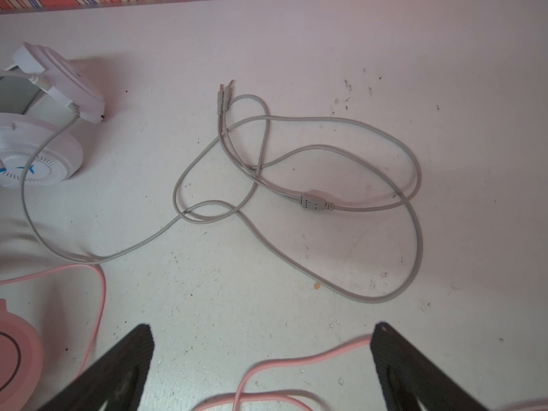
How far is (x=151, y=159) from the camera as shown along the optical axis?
0.297m

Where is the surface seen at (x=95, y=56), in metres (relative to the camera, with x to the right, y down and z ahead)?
(-0.299, -0.234, 0.370)

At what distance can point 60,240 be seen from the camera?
281 millimetres

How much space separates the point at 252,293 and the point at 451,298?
181 millimetres

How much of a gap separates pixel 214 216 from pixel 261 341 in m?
0.131

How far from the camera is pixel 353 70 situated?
0.965 feet

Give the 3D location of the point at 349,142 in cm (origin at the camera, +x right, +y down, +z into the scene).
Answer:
(8.5, -6.6, 26.7)

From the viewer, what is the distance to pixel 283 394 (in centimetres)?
20.8

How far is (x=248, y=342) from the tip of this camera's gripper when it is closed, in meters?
0.150

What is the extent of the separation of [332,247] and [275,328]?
0.304ft

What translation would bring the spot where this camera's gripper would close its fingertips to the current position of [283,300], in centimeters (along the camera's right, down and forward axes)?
(1.5, 3.8, 13.6)

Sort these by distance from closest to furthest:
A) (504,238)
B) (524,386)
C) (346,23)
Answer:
1. (524,386)
2. (504,238)
3. (346,23)

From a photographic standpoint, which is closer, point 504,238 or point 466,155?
point 504,238

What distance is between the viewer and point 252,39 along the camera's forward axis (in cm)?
33.1

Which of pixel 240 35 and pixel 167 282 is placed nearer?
pixel 167 282

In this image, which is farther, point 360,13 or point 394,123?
point 360,13

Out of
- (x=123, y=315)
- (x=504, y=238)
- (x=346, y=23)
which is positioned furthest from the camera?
(x=346, y=23)

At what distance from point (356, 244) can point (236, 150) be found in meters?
0.170

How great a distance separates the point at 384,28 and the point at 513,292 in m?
0.307

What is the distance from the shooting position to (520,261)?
215 mm

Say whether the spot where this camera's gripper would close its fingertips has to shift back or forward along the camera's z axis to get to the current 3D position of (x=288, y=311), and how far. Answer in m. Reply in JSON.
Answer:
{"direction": "forward", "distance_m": 0.132}

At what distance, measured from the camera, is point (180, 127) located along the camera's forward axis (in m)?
0.305

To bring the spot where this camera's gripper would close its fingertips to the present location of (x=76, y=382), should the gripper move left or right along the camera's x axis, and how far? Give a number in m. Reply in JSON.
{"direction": "left", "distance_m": 0.049}

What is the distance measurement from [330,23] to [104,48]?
14.38 inches

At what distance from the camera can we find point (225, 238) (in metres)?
0.255

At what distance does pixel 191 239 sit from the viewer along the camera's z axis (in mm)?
259

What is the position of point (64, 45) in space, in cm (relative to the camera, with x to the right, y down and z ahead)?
(-37.2, -26.8, 39.0)
